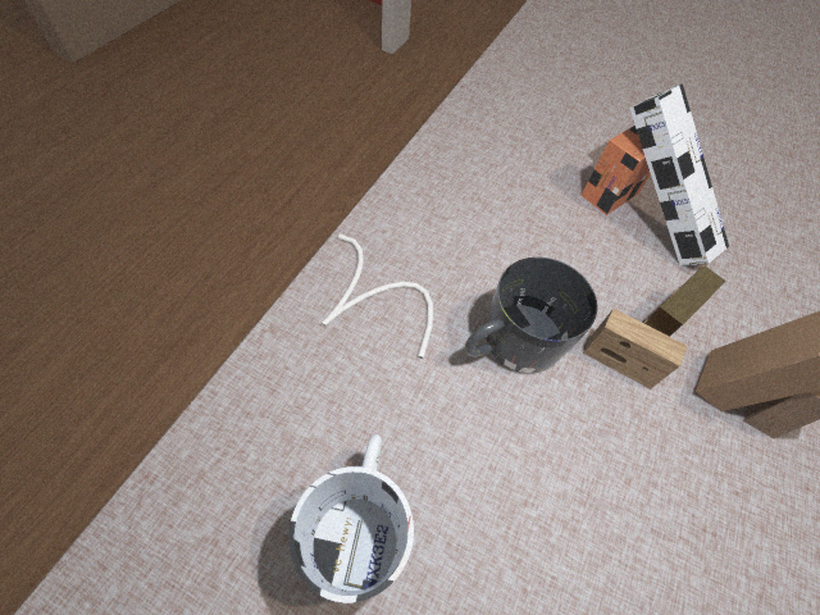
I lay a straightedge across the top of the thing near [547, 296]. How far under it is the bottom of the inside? Around 0.079 m.
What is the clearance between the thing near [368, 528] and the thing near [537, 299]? Around 0.119 m.
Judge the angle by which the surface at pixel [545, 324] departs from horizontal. Around 1 deg.
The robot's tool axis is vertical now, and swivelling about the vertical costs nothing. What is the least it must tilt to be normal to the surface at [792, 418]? Around 90 deg.
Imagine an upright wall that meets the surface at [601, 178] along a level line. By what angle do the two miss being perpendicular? Around 90 deg.
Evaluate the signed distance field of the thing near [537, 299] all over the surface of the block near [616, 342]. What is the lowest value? Around 0.018 m.
